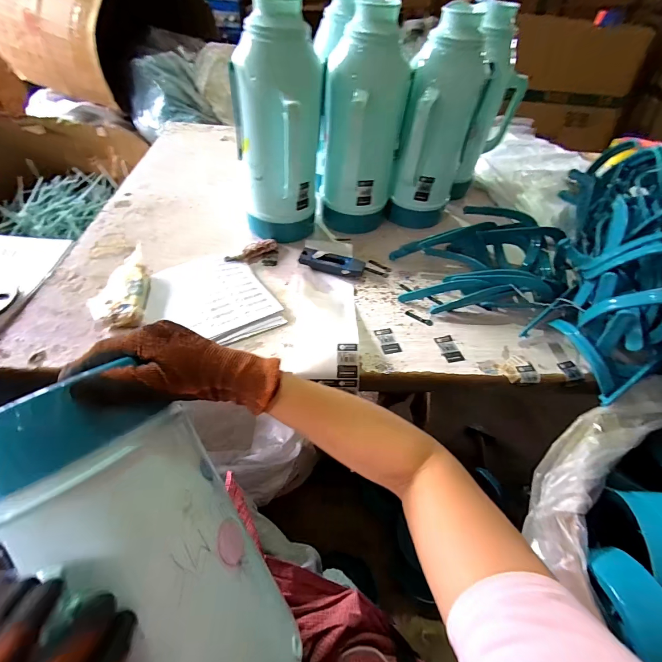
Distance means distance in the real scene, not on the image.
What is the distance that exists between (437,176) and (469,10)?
0.274m

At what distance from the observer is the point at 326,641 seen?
346 mm

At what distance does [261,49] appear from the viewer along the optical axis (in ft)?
1.669

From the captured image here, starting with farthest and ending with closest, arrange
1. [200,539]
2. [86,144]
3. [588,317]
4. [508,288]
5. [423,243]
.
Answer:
1. [86,144]
2. [423,243]
3. [508,288]
4. [588,317]
5. [200,539]

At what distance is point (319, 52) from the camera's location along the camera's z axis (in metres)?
0.724

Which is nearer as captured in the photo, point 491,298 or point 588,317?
point 588,317

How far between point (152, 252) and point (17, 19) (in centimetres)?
128.5

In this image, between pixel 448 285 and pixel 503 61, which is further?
pixel 503 61

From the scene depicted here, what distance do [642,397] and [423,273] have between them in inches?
16.42

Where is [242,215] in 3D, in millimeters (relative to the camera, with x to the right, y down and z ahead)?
(-208, -274, 797)

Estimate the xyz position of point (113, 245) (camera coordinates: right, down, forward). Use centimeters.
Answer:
(-44.6, -17.5, 69.0)

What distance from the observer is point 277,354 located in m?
0.536

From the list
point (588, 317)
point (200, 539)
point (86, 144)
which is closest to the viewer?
point (200, 539)

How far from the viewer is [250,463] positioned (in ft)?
2.007

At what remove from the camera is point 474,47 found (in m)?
0.605

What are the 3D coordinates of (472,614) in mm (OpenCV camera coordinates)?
(78, 157, 187)

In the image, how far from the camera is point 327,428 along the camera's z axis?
303 mm

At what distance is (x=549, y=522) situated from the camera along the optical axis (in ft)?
1.478

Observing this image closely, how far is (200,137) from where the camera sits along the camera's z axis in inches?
41.57

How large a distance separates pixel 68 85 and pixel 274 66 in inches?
48.68

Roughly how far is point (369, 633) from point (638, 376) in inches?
20.92

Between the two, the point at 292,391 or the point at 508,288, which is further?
the point at 508,288

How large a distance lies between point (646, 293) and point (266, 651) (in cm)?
63.8
